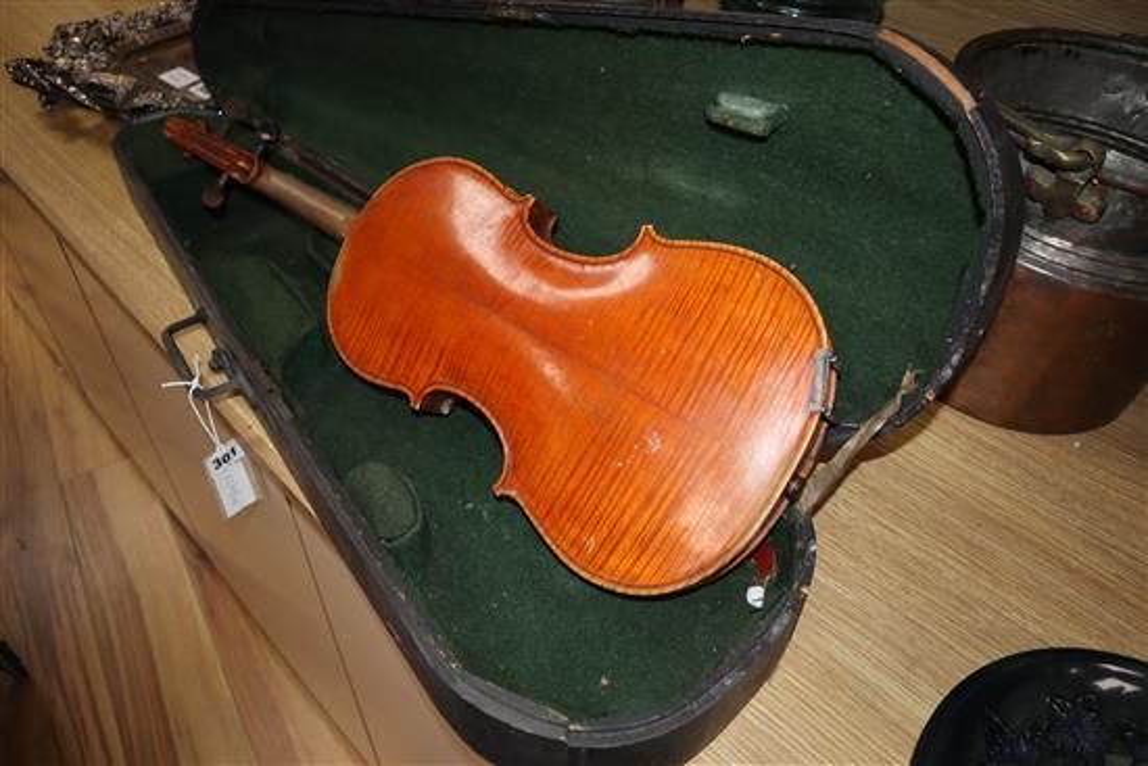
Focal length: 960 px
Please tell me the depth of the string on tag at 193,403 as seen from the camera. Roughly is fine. 23 inches
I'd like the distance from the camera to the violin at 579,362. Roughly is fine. 19 inches
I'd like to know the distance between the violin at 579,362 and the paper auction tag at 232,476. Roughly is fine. 10 inches
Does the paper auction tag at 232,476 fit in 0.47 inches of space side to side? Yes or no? no
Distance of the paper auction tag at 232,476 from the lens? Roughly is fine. 23 inches
